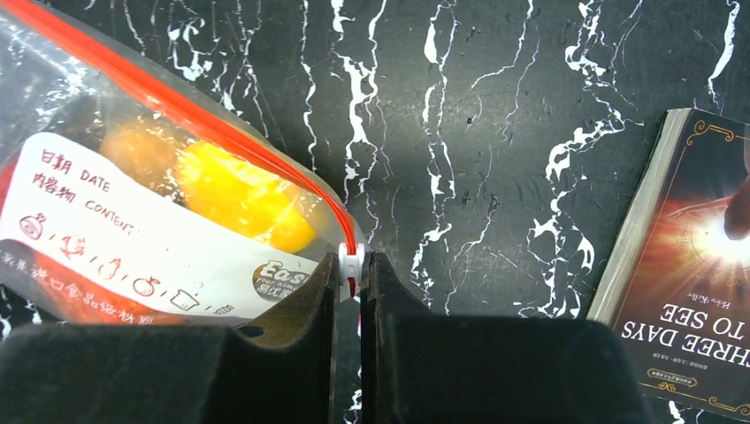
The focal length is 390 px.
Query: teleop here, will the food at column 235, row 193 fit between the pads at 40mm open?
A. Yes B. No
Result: A.
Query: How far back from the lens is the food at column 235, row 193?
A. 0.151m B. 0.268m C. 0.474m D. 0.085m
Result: A.
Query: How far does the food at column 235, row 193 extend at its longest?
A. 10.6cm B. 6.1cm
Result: B.
